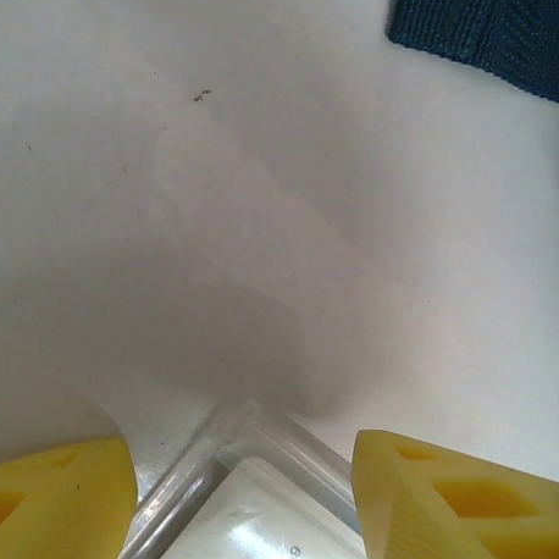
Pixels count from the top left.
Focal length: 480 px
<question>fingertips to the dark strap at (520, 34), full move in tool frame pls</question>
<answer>right: 5.6 cm, then up: 7.4 cm, then forward: 3.6 cm</answer>
